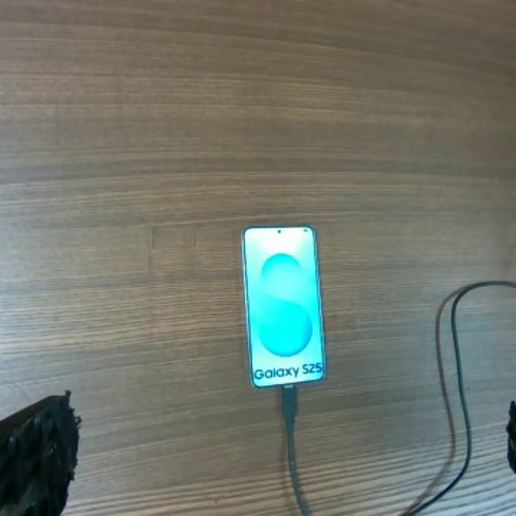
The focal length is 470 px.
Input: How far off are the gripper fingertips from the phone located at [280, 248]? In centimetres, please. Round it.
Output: Approximately 34 centimetres.
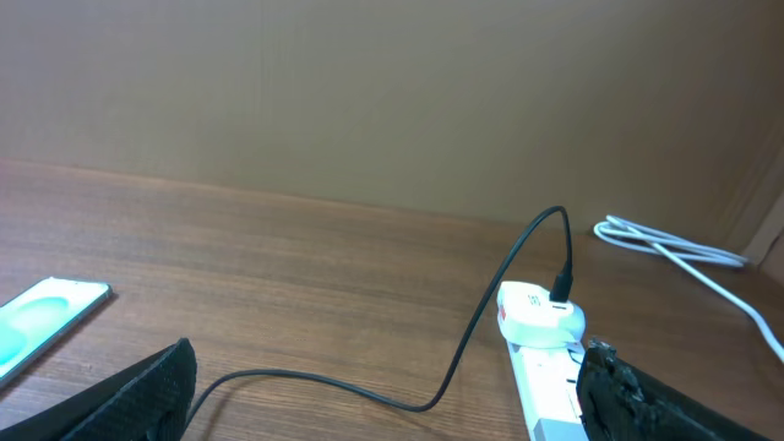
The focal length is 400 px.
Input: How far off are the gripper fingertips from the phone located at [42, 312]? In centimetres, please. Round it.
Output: Approximately 39 centimetres.
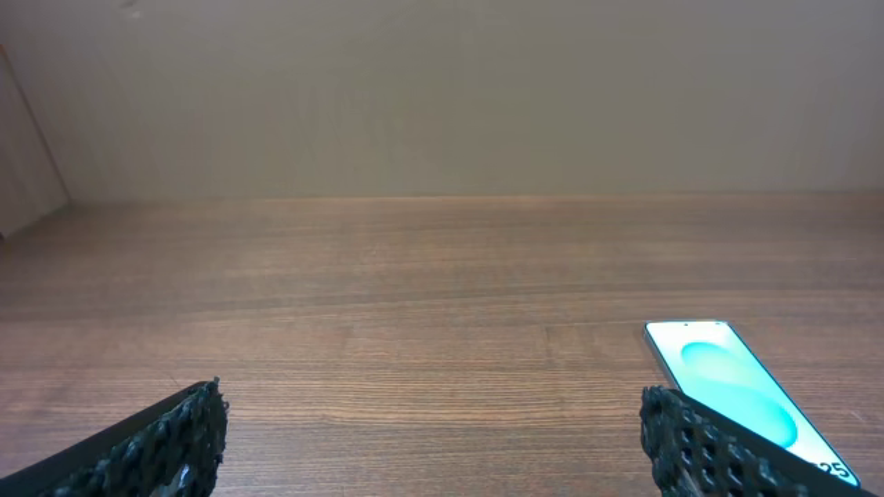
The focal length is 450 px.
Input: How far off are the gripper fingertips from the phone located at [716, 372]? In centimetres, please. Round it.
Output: Approximately 31 centimetres.
